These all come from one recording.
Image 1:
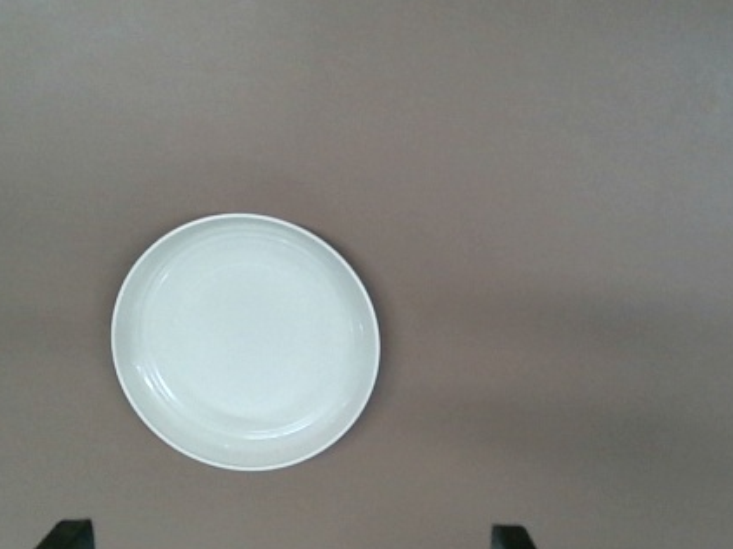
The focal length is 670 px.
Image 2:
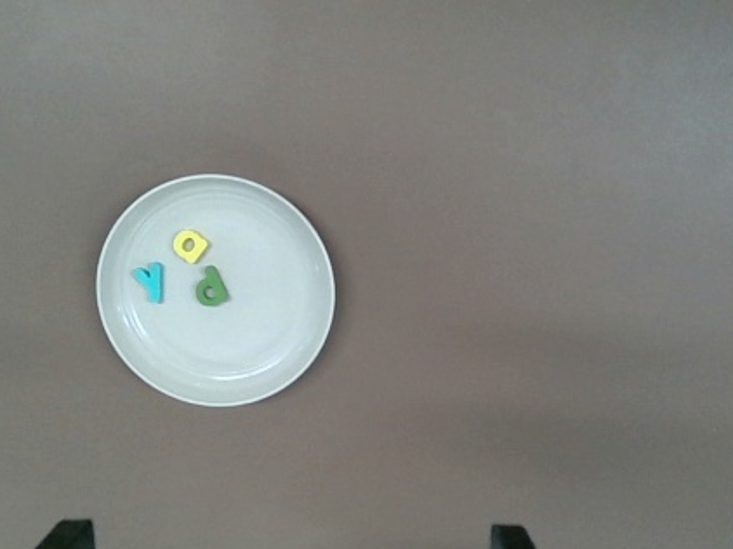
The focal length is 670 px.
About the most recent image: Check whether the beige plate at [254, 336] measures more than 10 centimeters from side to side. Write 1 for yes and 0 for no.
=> 1
